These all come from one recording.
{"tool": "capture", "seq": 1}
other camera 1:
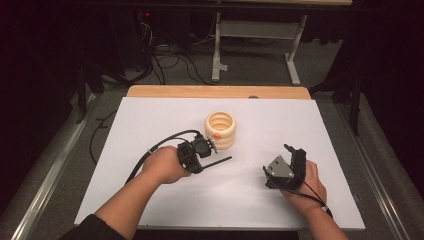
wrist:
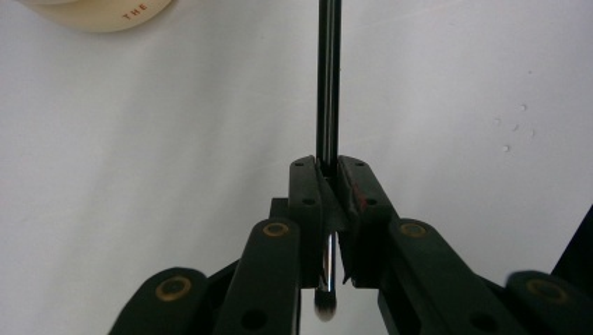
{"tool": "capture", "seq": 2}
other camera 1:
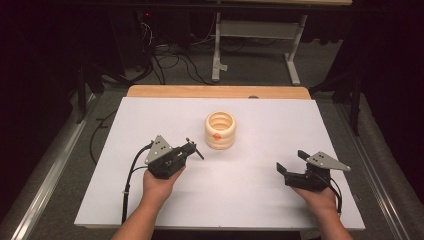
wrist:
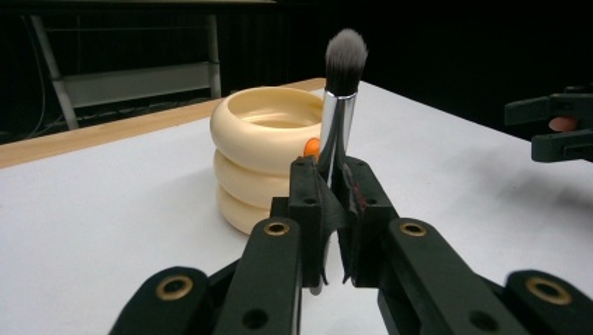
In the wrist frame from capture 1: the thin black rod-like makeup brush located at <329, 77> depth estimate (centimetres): 8.6
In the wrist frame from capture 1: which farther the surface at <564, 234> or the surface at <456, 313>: surface at <564, 234>
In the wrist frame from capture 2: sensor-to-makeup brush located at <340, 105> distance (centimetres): 8.8
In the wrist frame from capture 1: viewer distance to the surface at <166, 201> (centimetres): 17.4
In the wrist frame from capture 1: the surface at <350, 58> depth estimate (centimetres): 16.0
